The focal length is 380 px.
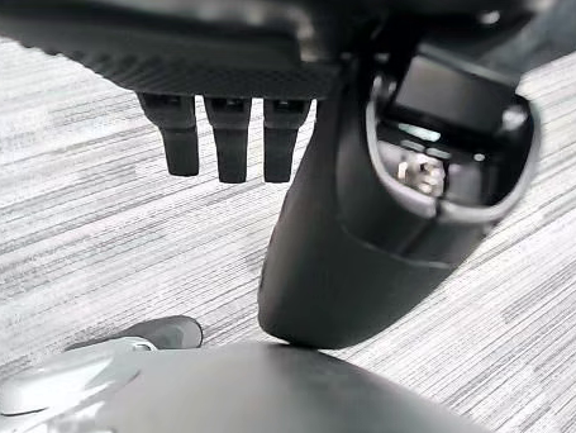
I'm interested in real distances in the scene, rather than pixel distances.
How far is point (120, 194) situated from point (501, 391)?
28.65 inches

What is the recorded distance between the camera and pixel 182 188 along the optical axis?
0.579 metres

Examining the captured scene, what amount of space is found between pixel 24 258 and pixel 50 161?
14.0 centimetres

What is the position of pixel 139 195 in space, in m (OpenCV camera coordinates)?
(-0.219, -0.030, 0.557)

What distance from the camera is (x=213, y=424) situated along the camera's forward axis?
0.071m

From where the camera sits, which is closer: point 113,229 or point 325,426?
point 325,426

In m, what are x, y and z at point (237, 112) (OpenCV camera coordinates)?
(-0.016, -0.032, 0.119)

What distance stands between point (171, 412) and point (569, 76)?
3.688ft

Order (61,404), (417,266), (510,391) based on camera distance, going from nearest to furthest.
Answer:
(417,266)
(61,404)
(510,391)

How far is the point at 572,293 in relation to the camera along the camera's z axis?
2.615 feet

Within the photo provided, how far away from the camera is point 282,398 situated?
7.7cm

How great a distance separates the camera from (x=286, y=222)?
0.077 meters

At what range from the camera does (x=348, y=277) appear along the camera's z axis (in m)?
0.070

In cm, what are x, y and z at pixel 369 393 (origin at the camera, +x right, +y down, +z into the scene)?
(1.7, 3.7, 8.2)

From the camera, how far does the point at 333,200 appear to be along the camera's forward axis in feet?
0.201

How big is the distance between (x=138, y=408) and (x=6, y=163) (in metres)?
0.568

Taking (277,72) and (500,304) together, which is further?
(500,304)

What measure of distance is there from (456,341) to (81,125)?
27.88 inches

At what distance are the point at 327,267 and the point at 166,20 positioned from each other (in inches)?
1.85

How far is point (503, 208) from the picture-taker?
5.6 centimetres

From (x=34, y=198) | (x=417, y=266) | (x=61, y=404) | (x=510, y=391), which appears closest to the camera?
(x=417, y=266)

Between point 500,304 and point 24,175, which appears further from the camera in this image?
point 500,304

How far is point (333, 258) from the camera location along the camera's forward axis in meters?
0.068
